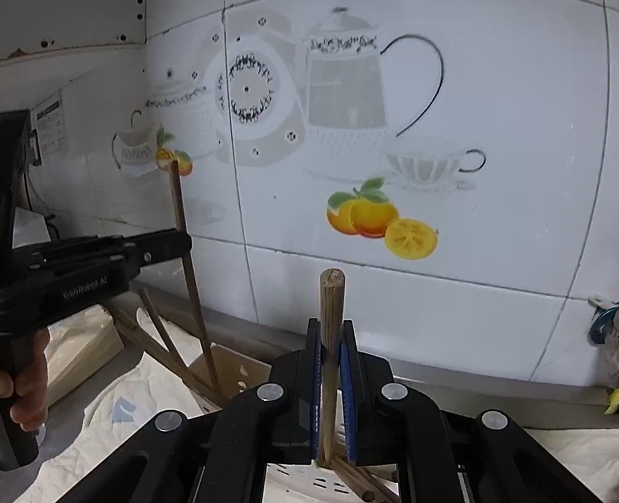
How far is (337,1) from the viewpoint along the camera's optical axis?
0.20 metres

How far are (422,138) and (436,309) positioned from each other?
0.16m

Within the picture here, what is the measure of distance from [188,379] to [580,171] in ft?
1.23

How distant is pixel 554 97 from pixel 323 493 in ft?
1.33

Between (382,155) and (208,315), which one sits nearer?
(382,155)

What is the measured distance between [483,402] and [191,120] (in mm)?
428

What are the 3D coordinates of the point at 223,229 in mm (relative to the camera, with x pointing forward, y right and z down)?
(360, -97, -25)

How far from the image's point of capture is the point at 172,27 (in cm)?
27.0

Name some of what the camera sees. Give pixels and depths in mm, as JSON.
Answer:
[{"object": "tiled wall", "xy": [485, 99], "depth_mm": 193}, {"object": "white tray", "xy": [326, 488], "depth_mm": 256}]

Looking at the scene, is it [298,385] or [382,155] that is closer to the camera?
[298,385]

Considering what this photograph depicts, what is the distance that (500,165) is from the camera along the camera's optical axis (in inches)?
8.22

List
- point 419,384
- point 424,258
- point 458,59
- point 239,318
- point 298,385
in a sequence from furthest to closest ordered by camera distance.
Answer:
point 239,318
point 419,384
point 424,258
point 458,59
point 298,385

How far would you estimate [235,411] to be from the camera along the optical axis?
2.89 inches

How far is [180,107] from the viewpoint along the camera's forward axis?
1.020ft

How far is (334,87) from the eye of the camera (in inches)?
9.39

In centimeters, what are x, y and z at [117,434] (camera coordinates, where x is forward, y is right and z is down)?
(34.5, -27.2, 25.5)

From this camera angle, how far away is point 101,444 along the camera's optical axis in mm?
325

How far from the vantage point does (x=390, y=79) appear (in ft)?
0.71
